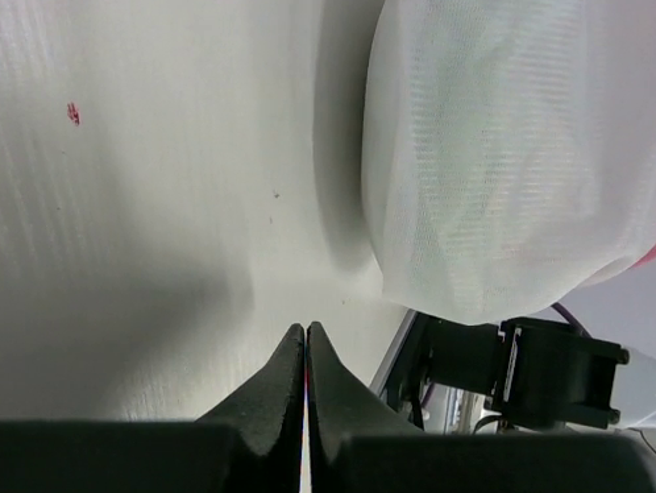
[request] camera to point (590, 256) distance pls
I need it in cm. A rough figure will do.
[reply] 20 centimeters
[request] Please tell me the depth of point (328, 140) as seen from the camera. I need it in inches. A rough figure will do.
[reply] 8 inches
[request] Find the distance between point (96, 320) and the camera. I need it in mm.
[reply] 101 millimeters
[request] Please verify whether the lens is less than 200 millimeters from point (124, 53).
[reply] yes
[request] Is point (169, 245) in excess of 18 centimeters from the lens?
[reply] no
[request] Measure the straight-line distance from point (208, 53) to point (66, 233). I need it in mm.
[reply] 58 millimeters
